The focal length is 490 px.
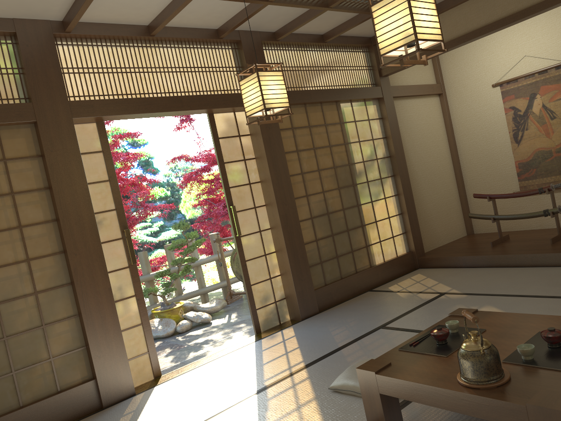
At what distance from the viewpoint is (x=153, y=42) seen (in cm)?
436

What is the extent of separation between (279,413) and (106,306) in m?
1.65

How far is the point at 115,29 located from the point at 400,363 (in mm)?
3431

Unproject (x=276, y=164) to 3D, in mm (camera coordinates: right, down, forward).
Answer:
(-36, -474, 4973)

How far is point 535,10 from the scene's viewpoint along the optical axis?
4658 mm

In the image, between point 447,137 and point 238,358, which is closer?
point 238,358

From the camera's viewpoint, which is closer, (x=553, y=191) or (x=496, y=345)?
(x=496, y=345)

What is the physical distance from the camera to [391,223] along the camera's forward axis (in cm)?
613

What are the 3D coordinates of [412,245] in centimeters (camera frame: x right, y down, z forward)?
(169, 45, 624)

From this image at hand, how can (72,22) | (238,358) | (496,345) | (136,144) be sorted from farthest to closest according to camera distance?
(136,144) → (238,358) → (72,22) → (496,345)

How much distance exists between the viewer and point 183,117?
8847 millimetres

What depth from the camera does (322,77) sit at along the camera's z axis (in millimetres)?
5642

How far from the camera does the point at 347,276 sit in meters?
5.54

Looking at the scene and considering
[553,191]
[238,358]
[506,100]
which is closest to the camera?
[238,358]

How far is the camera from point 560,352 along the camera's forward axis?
7.19ft

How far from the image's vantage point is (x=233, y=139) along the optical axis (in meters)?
4.92

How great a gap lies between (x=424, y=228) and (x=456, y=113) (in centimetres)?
181

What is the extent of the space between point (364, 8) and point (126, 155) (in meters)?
4.26

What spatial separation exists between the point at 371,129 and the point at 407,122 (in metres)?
0.75

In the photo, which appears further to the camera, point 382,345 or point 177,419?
point 382,345

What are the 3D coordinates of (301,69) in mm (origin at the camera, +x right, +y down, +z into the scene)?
(230, -1574, 5440)

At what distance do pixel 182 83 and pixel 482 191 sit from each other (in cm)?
456

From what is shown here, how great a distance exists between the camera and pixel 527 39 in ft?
19.9
